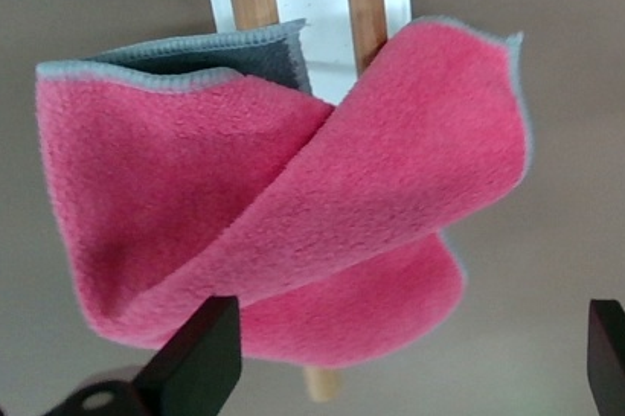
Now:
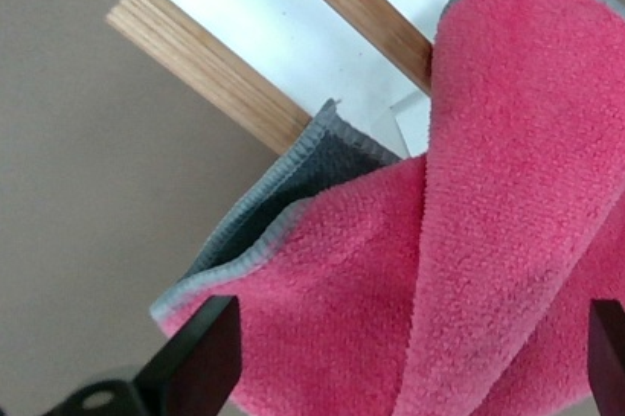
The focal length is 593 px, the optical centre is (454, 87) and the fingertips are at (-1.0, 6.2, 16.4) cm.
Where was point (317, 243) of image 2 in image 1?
[225, 107]
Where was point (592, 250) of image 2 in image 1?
[384, 260]
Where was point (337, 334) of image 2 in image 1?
[169, 187]
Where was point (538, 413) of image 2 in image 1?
[266, 351]
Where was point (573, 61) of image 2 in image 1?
[473, 119]
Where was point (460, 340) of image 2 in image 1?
[272, 246]
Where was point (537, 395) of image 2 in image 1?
[276, 336]
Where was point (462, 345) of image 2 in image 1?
[270, 251]
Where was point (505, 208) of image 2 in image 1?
[366, 178]
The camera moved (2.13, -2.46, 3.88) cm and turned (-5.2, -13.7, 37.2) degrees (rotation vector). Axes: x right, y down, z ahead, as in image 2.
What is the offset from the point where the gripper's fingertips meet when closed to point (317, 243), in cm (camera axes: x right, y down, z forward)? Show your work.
Match in image 1: (225, 107)
Lens distortion: small
With the camera's turn undone = (225, 107) rotated by (5.2, 13.7, -37.2) degrees = (407, 140)
Parallax in y = 140 - 243 = -103 px
Pixels from centre = 140 - 87 = 53 px
Depth = (focal length * move down - pixels from centre * move ahead) / parallax = (593 * (-2.46) - 53 * 3.88) / (-103) = (-1458.78 - 205.64) / (-103) = -1664.42 / (-103) = 16.2 cm
Right of the camera = (x - centre x) * depth / focal length = (317 - 454) * 16.2 / 593 = -3.7 cm
Down from the camera = (y - centre y) * depth / focal length = (243 - 87) * 16.2 / 593 = 4.3 cm
Offset = (right, down, depth) - fingertips = (-3.7, 4.3, 16.2) - (-1.0, 6.2, 16.4) = (-2.7, -1.9, -0.2) cm
If I closed now, would that point be between the fingertips? no
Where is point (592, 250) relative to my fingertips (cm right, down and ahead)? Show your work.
Match in image 1: (384, 260)
Lens distortion: small
With the camera's turn undone = (384, 260) rotated by (5.2, 13.7, -37.2) degrees = (619, 172)
Parallax in y = 172 - 250 = -78 px
Pixels from centre = 172 - 87 = 85 px
Depth = (focal length * move down - pixels from centre * move ahead) / parallax = (593 * (-2.46) - 85 * 3.88) / (-78) = (-1458.78 - 329.8) / (-78) = -1788.58 / (-78) = 22.9 cm
Right of the camera = (x - centre x) * depth / focal length = (592 - 454) * 22.9 / 593 = 5.3 cm
Down from the camera = (y - centre y) * depth / focal length = (250 - 87) * 22.9 / 593 = 6.3 cm
Offset = (right, down, depth) - fingertips = (5.3, 6.3, 22.9) - (-1.0, 6.2, 16.4) = (6.3, 0.1, 6.5) cm
If I closed now, would that point be between the fingertips? no
